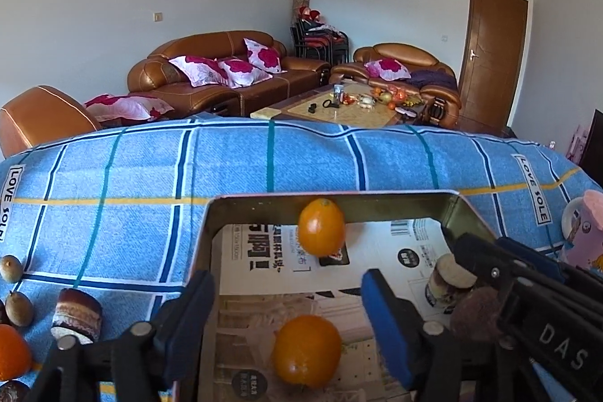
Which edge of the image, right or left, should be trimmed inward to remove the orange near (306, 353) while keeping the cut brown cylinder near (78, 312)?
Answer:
right
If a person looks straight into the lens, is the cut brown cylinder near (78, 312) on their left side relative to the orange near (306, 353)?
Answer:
no
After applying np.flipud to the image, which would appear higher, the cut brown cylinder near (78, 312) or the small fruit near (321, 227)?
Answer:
the cut brown cylinder
